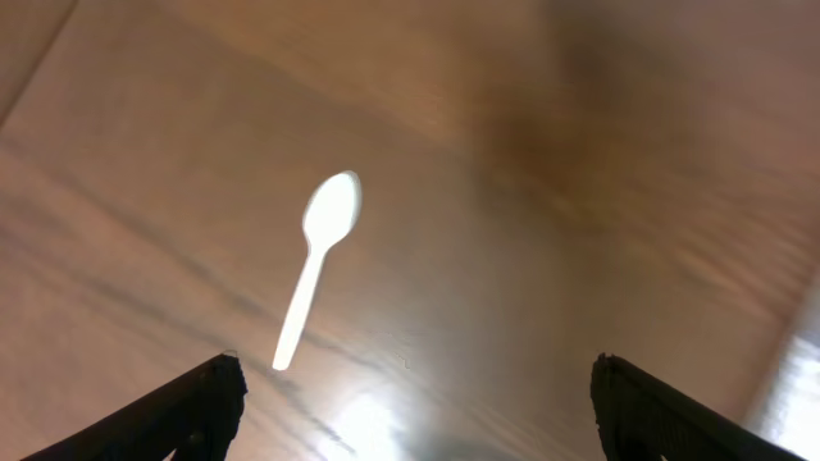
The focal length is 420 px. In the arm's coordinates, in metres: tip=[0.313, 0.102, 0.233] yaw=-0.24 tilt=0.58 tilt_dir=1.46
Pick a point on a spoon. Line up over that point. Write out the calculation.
Spoon: pixel (331, 211)
Going straight down, the gripper lands at: (436, 308)
Gap right in the image: about -0.089 m
Gap up in the image: about 0.079 m
Image right, in the arm's axes = (cos(yaw), sin(yaw)) = (cos(-0.24), sin(-0.24)) = (0.971, -0.238)
Image up, in the arm's axes = (-sin(yaw), cos(yaw)) = (0.238, 0.971)
Move = gap right * image right + gap up * image up = -0.089 * (0.971, -0.238) + 0.079 * (0.238, 0.971) = (-0.068, 0.098) m
Goal = tip + move = (0.313, 0.102) + (-0.068, 0.098) = (0.245, 0.200) m
Length of the move = sqrt((-0.068)^2 + 0.098^2) = 0.119 m
Already lined up (within 0.02 m)? 0.119 >= 0.02, so no
